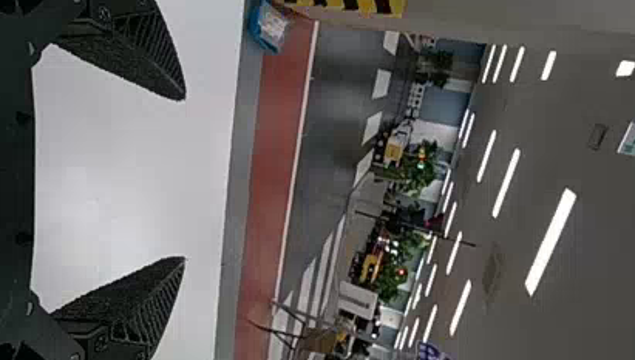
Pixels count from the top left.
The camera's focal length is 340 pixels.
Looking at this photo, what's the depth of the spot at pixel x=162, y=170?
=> 0.38 meters
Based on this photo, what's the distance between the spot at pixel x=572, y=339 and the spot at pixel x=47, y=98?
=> 3.85 meters
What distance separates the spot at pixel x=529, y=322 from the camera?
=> 3.72 meters
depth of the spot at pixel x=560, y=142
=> 4.15 meters
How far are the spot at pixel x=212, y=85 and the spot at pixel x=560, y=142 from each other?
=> 4.90 meters
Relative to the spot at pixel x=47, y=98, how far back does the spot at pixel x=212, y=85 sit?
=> 0.18 meters
